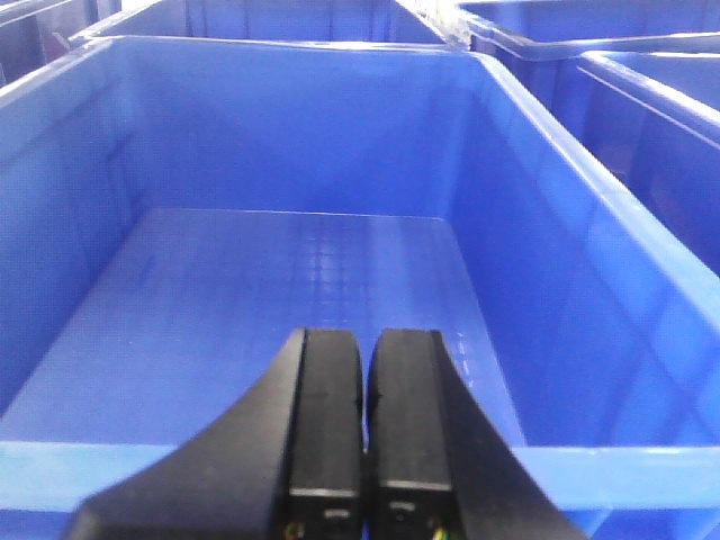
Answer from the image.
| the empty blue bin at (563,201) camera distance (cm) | 28.2 |
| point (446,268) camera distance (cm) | 46.5 |
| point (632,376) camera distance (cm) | 21.4 |
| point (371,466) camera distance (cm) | 7.9 |
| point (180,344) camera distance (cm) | 37.4 |
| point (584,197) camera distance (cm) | 26.0 |
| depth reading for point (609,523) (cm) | 12.9 |
